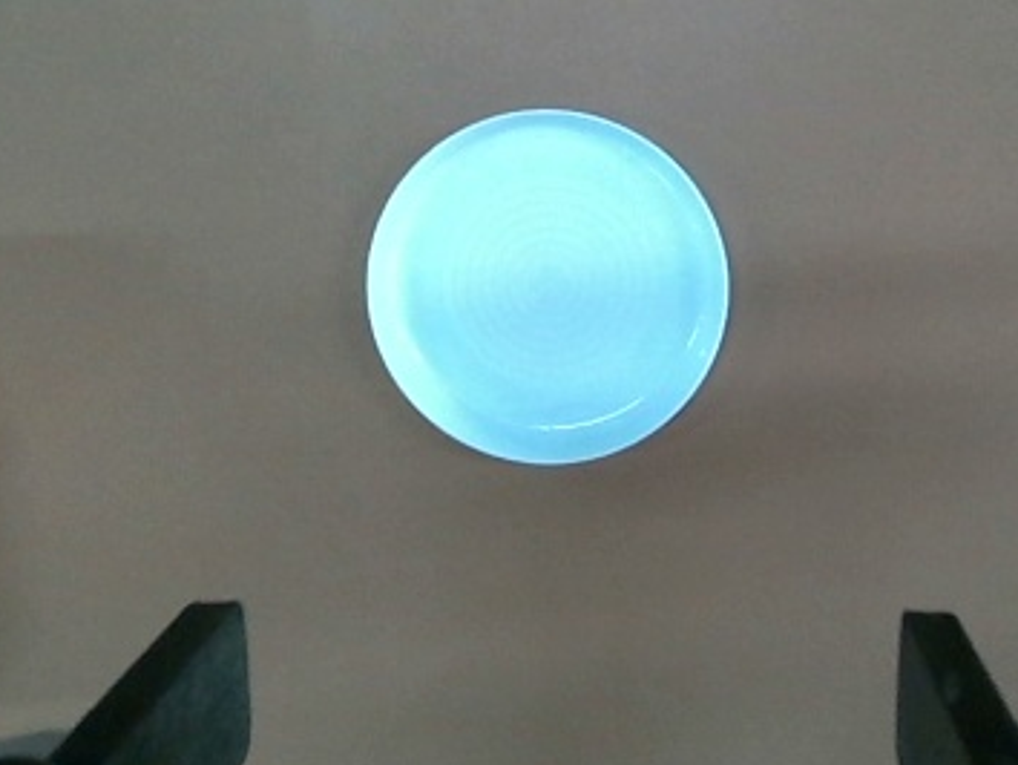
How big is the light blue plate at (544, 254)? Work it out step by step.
Real size ≈ 18.4 cm
Opposite edges: (369, 287), (728, 287)
Size in pixels = 728 - 369 = 359 px
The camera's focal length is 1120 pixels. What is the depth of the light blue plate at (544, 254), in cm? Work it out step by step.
Distance = focal length × real size / size in pixels = 1120 × 18.4 / 359 = 57.4 cm
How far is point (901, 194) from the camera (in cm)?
58.6
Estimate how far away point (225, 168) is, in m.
0.576
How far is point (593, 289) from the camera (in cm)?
58.6
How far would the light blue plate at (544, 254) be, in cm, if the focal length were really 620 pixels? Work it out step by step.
Distance = focal length × real size / size in pixels = 620 × 18.4 / 359 = 31.8 cm
